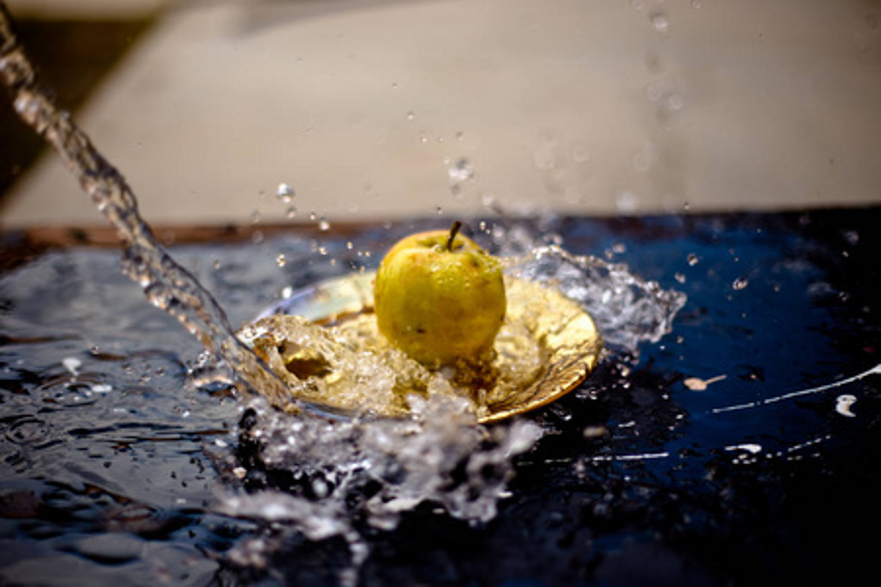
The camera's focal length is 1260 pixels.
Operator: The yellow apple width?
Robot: 0.072 m
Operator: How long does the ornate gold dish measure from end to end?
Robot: 0.190 m
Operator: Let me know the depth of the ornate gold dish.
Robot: 0.694 m
